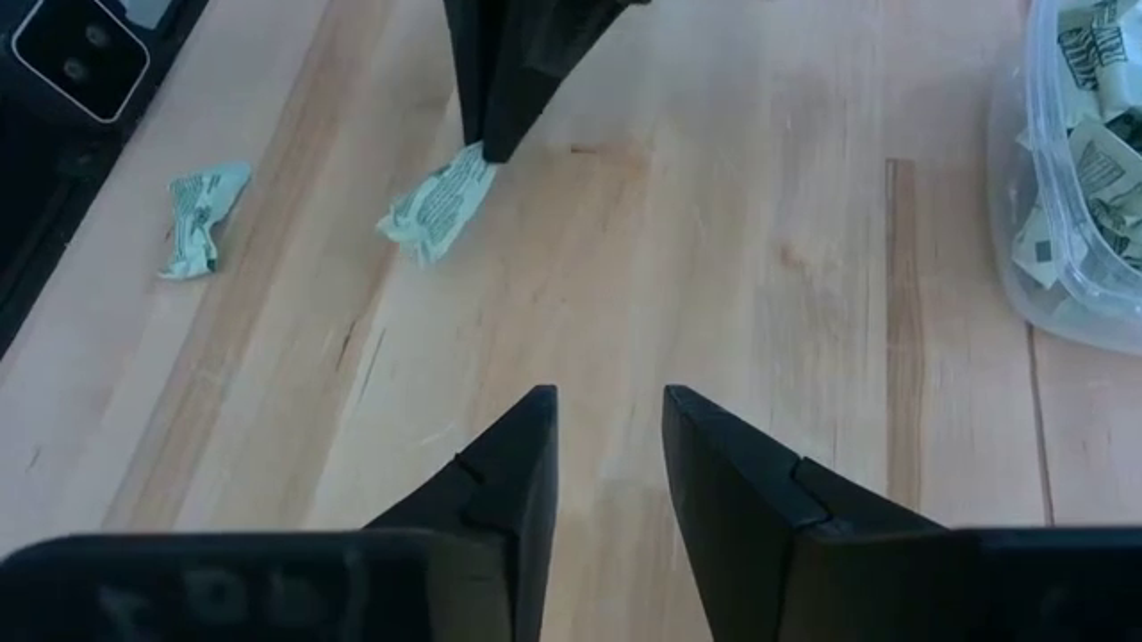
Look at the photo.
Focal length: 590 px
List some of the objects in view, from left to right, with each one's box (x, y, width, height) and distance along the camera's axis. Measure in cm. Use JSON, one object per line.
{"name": "black electronic device", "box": [0, 0, 207, 355], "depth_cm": 23.0}
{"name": "clear plastic container", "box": [989, 0, 153, 355], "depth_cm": 15.5}

